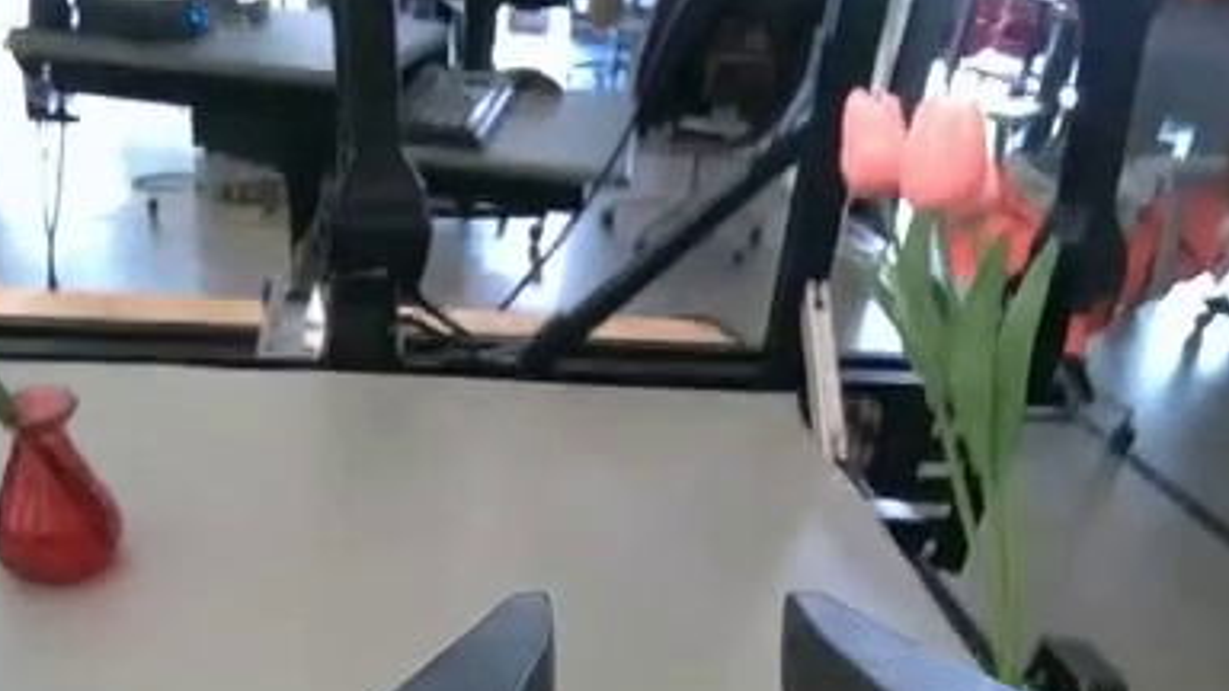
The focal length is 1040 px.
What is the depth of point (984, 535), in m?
0.48
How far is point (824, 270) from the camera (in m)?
0.87
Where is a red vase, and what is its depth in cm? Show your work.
Pixel: (59, 526)
Endpoints: (54, 388), (54, 583)
Apparent size = 583 - 388 = 195 px
Real size ≈ 10.7 cm
Distance = focal length * real size / apparent size = 1040 * 10.7 / 195 = 57.1 cm
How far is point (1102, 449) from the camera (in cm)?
291.4
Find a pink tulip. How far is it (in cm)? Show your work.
Pixel: (875, 129)
Endpoints: (870, 197), (877, 95)
Apparent size = sqrt((877 - 870)^2 + (197 - 95)^2) = 102 px
Real size ≈ 4.3 cm
Distance = focal length * real size / apparent size = 1040 * 4.3 / 102 = 43.8 cm
